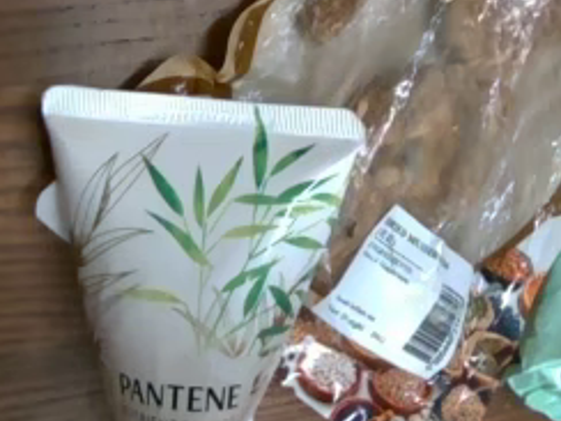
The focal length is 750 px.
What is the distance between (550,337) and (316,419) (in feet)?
0.28

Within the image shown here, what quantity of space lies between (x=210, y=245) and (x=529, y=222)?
110 mm

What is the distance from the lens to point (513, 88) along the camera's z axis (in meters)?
0.23

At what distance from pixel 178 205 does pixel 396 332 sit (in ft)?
0.26

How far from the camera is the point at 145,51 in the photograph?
215 millimetres

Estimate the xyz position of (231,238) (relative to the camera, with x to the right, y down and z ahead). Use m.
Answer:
(-0.012, 0.007, 0.188)

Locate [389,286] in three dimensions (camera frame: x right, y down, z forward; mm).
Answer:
(32, 22, 219)

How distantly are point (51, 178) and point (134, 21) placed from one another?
0.05 metres

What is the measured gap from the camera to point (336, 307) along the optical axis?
0.22m

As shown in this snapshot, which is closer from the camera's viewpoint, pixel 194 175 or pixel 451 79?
pixel 194 175

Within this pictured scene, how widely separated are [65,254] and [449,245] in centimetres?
11.3

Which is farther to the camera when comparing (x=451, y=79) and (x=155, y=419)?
(x=451, y=79)

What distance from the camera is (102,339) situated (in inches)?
7.58

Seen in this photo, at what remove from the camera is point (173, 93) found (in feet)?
0.66

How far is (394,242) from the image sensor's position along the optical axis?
21.8 centimetres

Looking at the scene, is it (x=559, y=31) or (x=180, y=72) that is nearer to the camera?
(x=180, y=72)

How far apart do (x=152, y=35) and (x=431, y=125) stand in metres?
0.09

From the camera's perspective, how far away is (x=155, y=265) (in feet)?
0.61

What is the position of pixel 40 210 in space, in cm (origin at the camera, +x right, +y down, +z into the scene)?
(-6.6, 0.0, 21.1)

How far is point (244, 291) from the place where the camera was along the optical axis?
19.0 cm

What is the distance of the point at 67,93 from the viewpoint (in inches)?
7.66
